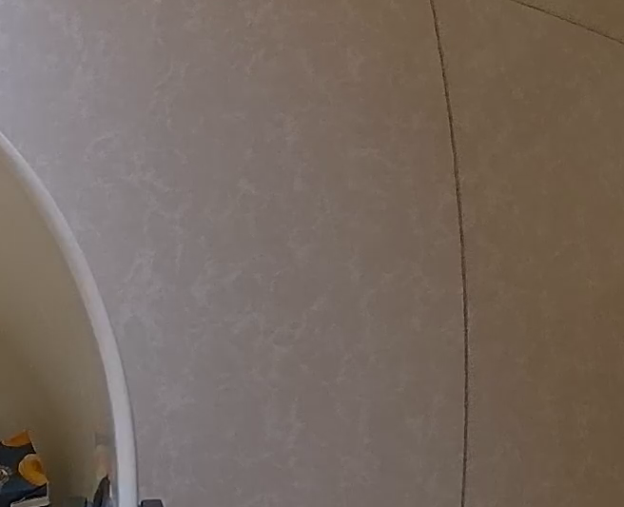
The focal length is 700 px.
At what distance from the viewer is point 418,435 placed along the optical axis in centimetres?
38.3

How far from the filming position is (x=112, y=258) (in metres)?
0.353

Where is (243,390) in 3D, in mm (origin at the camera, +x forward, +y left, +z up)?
(356, 36, -73)

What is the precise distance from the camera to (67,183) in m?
0.356

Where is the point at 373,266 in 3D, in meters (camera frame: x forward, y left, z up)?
(0.398, -0.036, -0.007)

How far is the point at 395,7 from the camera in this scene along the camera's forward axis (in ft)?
1.430

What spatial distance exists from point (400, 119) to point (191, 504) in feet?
0.853

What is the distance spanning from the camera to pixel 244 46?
15.79 inches

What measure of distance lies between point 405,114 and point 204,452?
0.782 ft

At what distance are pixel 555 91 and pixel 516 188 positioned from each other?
0.088 metres

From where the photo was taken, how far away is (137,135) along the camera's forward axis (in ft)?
1.222

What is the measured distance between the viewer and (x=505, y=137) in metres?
0.444

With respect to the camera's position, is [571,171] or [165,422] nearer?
[165,422]

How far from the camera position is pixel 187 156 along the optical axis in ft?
1.241

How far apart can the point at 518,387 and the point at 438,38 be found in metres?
0.230

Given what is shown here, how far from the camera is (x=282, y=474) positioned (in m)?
0.350

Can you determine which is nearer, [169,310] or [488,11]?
[169,310]

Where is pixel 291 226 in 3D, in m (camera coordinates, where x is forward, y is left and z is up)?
(0.388, 0.011, 0.015)

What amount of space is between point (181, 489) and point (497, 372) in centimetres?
20.7

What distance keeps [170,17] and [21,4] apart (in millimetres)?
92
